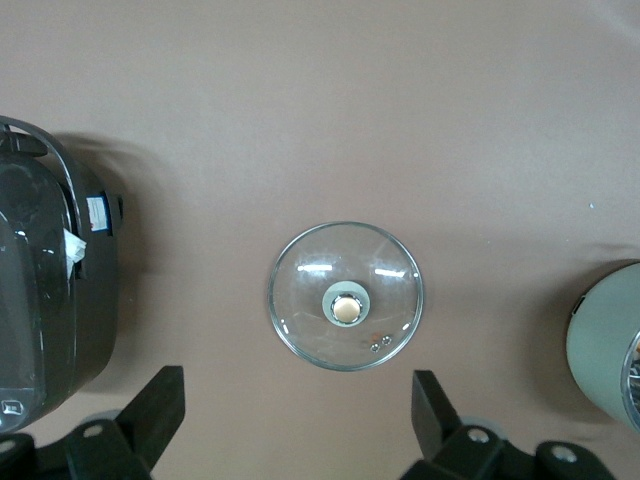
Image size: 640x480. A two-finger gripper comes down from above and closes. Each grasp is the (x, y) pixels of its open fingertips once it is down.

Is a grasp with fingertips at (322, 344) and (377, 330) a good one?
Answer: No

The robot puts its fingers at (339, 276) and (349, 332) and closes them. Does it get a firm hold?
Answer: Yes

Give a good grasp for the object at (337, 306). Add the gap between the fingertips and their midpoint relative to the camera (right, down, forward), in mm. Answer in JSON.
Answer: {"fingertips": [[345, 277], [345, 331]], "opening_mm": 84, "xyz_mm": [34, 91, 584]}

